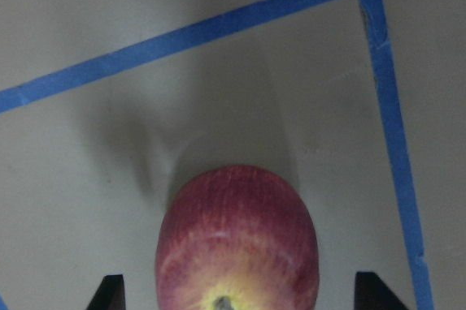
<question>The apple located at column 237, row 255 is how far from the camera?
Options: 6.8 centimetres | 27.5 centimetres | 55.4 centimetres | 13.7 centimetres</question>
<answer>13.7 centimetres</answer>
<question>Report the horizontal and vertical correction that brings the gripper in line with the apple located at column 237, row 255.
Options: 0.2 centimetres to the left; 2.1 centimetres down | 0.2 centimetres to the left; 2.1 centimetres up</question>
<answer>0.2 centimetres to the left; 2.1 centimetres up</answer>
